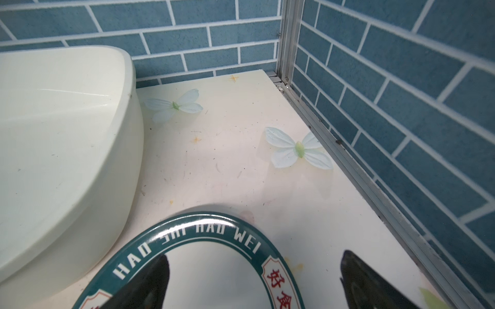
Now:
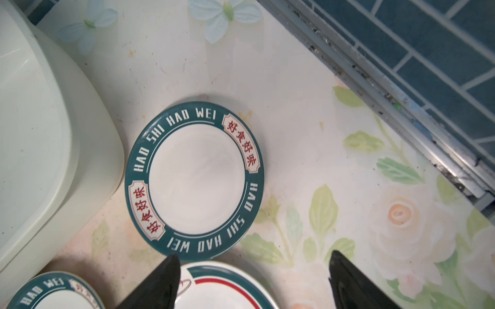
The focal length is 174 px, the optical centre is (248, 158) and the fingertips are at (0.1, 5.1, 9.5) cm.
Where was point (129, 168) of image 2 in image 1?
[109, 266]
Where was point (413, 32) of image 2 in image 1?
out of view
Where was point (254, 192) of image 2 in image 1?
out of view
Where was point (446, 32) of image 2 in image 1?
out of view
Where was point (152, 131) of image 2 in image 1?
[170, 228]
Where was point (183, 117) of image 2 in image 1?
[217, 230]
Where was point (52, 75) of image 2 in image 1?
[117, 126]
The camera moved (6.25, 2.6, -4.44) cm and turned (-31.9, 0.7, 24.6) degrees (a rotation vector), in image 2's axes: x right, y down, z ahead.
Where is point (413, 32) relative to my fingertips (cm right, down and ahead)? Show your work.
Match in image 1: out of view, so can't triangulate
Depth by eye ≈ 18.8 cm
Right of the camera ≈ 17.8 cm
Down from the camera ≈ -12.9 cm
Offset = (right, down, depth) - fingertips = (17.8, -12.9, 18.8) - (0.1, 5.1, 9.5) = (17.7, -18.0, 9.3) cm
Is that point where the fingertips would close? no
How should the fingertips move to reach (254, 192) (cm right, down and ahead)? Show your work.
Match in image 1: out of view, so can't triangulate
Depth by eye ≈ 21.1 cm
Right of the camera ≈ 0.7 cm
Down from the camera ≈ 3.8 cm
Offset = (right, down, depth) - fingertips = (0.7, 3.8, 21.1) - (0.1, 5.1, 9.5) = (0.6, -1.3, 11.6) cm
Is that point where the fingertips would close? no
